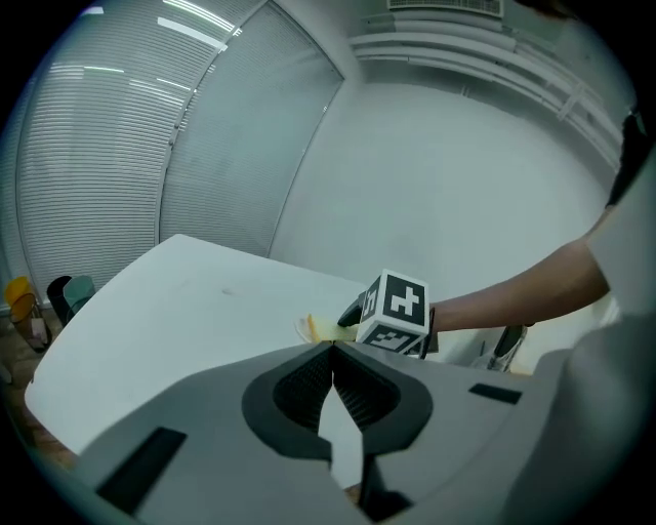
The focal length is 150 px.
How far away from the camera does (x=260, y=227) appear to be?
4.683ft

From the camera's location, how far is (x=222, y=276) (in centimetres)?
35.4

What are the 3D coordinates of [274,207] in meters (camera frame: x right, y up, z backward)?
(-0.542, 0.541, -1.422)

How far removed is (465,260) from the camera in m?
0.95

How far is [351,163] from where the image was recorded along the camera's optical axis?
1.33 m

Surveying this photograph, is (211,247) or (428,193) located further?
(428,193)

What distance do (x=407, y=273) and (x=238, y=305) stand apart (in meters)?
1.22

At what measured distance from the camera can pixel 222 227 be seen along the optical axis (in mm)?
1123

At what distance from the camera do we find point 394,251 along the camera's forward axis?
4.040 feet

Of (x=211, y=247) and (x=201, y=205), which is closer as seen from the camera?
(x=211, y=247)

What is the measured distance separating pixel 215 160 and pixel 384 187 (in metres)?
1.33

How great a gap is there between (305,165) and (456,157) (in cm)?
136.3

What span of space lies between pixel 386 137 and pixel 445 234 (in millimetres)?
1008

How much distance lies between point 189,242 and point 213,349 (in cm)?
40.0

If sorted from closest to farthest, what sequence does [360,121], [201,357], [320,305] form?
[201,357] → [320,305] → [360,121]

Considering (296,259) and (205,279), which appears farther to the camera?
(296,259)

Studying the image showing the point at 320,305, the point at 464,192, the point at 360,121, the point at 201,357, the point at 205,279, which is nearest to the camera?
the point at 201,357

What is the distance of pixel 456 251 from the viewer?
983 mm

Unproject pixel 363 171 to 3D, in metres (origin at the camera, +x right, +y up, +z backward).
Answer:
(0.313, 0.840, -1.290)

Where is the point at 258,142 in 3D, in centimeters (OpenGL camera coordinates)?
(-54.7, 93.7, -95.8)

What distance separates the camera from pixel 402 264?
3.951 feet

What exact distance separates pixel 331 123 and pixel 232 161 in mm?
1089

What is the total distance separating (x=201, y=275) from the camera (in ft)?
1.03
